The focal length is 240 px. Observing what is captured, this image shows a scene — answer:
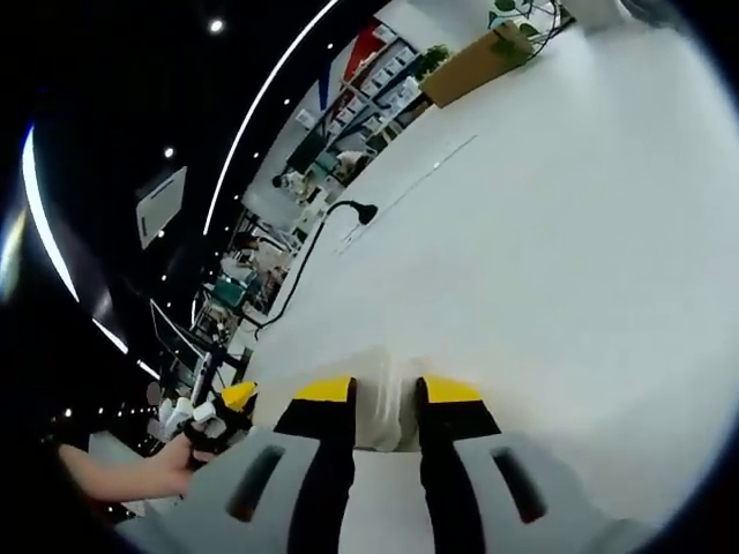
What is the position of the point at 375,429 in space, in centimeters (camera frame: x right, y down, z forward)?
(-0.3, 7.2, 9.1)

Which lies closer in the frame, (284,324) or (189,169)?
(284,324)

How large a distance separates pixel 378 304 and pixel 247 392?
0.640ft

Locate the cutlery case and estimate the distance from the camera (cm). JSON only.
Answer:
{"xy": [385, 406], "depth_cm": 9.7}

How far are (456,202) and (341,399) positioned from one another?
193 mm

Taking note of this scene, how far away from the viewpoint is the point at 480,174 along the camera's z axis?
207 millimetres

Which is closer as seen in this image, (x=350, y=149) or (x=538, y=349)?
(x=538, y=349)

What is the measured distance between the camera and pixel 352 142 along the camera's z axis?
17.087 feet

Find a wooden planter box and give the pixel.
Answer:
[471, 66]

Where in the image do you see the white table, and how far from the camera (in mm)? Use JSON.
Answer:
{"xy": [554, 231], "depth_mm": 111}

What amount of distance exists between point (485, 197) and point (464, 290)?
0.09m

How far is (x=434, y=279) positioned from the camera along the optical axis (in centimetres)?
17.7

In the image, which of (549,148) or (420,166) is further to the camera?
(420,166)

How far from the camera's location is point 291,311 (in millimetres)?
486

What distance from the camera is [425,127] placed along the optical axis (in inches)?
20.92

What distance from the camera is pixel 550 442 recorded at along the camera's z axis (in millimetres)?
57

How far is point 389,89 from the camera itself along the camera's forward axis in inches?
164.43

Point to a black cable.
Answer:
(310, 255)

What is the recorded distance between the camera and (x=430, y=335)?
14.9cm

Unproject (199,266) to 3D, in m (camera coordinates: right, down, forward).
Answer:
(-1.673, -0.021, 1.758)

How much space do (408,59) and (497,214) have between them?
5489 mm
